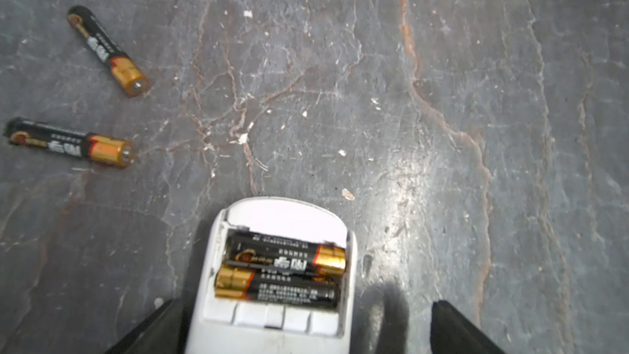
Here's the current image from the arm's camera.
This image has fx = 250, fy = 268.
Sorting the remote control and the seated batteries by pixel row counted from the top, smallest first, which ends up first in the list: the seated batteries or the remote control? -> the seated batteries
Suppose the image is a map with north at the top. Is the remote control north of the seated batteries? -> no
